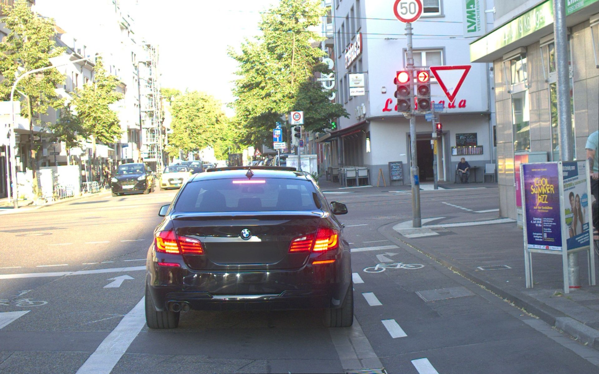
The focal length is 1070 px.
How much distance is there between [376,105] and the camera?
51430 millimetres

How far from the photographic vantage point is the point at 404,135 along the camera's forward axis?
165ft

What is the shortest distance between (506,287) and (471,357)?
335 cm

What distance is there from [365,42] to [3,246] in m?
38.3

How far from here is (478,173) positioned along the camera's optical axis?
164 feet

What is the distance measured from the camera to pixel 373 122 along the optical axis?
5107 centimetres

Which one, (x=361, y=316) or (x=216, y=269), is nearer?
(x=216, y=269)

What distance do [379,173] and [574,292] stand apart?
41139mm

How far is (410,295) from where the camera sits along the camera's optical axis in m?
11.7

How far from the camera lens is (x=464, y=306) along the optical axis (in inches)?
422

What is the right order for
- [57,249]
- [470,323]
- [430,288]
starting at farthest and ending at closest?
[57,249], [430,288], [470,323]

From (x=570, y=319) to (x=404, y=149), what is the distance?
136ft

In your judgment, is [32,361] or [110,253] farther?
[110,253]

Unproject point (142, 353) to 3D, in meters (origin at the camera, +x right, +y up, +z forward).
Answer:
(-1.27, -1.38, 8.73)

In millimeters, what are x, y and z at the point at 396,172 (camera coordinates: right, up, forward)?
(4652, 488, 50156)

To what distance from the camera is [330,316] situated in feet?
33.1

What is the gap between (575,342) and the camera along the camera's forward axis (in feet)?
26.9

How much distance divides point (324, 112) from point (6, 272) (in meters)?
38.2

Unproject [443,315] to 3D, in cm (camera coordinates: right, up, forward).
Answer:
(140, -126, 1025)

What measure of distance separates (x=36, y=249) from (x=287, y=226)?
37.6 feet

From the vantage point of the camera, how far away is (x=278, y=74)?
53.4 meters

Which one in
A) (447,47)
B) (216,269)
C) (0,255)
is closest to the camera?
(216,269)

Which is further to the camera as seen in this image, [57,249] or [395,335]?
[57,249]
